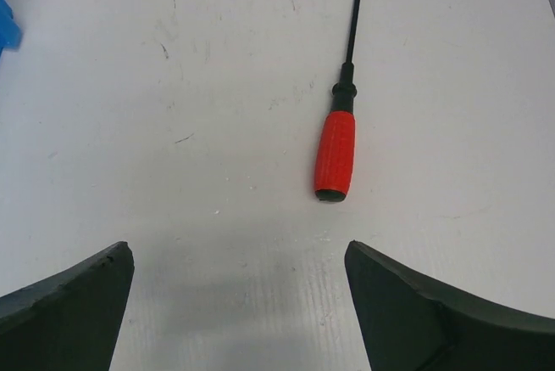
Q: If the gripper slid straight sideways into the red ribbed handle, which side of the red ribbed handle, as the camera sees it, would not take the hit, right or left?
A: Right.
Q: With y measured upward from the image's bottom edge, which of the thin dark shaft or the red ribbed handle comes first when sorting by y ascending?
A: The red ribbed handle.
